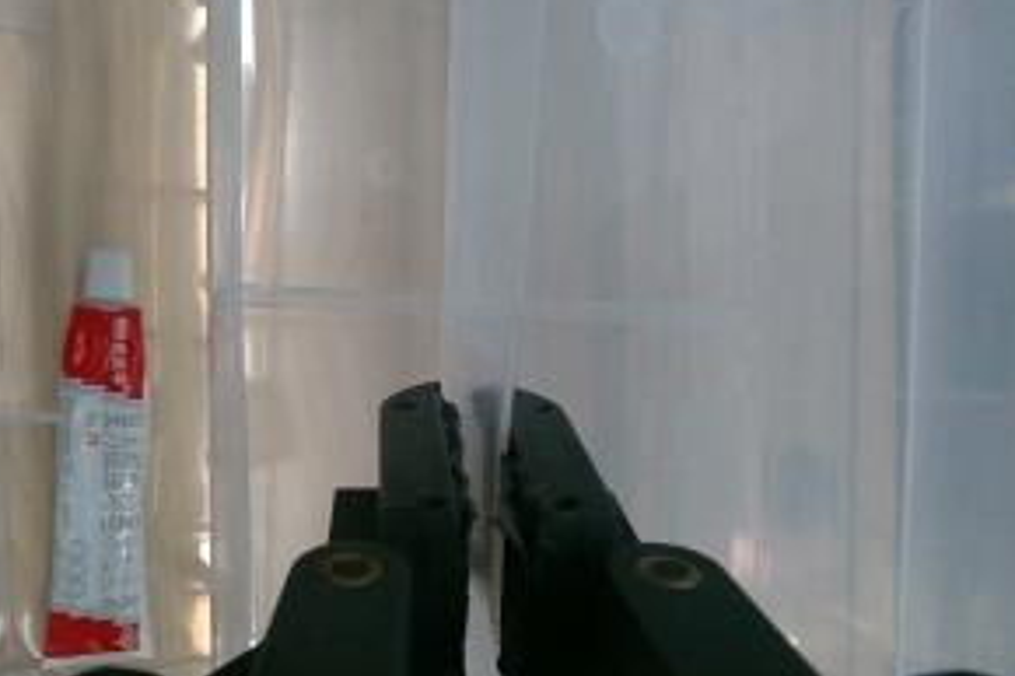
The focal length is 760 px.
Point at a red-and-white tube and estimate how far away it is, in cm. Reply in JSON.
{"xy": [96, 607], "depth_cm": 24.5}
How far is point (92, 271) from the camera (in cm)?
23.7
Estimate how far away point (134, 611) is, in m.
0.252
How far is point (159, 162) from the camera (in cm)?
26.1
